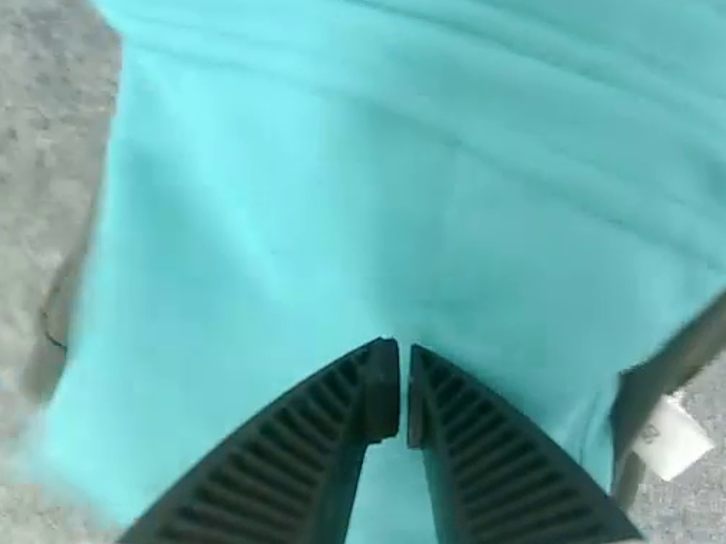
Prompt: Edge to edge, how wide is the white tag (inches)? Tell me briefly.
Response: Just about 0.6 inches.

Prompt: How far apart, point to point, are the teal shirt at (405, 184) and the white tag at (675, 434) (inches)? Tell me briefly.
Response: roughly 3.1 inches

Prompt: depth from camera for the white tag
Answer in inches. Tell me briefly.
Response: About 5.5 inches from the camera.

Prompt: Say the depth of the teal shirt. Answer in inches. Tell me briefly.
Response: Somewhere near 5.5 inches.

